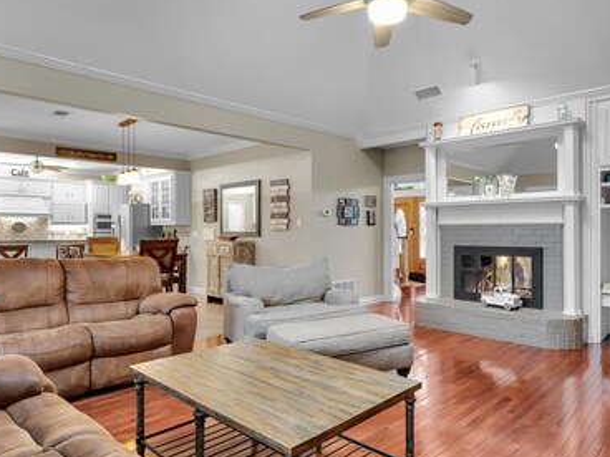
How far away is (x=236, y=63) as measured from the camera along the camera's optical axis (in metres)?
4.91

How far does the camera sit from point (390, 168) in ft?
23.9

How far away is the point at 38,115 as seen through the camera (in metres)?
6.22

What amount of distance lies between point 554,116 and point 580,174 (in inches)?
28.6

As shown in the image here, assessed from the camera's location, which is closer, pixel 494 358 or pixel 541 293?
pixel 494 358

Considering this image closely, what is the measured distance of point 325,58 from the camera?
525 cm

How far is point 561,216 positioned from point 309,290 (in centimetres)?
285

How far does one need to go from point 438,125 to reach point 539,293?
2.43 meters

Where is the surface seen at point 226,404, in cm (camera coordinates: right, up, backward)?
(-32, -74, -189)

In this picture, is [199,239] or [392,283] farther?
[199,239]

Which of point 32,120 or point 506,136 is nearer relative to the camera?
point 506,136

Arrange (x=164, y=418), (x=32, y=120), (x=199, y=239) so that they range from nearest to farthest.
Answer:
(x=164, y=418) < (x=32, y=120) < (x=199, y=239)

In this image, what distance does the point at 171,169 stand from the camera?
8794 millimetres

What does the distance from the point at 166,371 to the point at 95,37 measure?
125 inches

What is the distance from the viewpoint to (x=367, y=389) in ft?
6.55

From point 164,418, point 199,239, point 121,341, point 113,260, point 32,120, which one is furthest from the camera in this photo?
point 199,239

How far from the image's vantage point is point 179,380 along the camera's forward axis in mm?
2207

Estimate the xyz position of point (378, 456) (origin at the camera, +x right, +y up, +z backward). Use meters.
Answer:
(0.41, -1.22, -2.34)

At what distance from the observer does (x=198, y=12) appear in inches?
167

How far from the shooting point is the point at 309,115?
6.08 m

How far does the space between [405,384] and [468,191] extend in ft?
14.2

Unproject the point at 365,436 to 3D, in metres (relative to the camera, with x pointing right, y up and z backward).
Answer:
(0.37, -1.22, -2.56)

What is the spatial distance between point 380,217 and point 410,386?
543cm
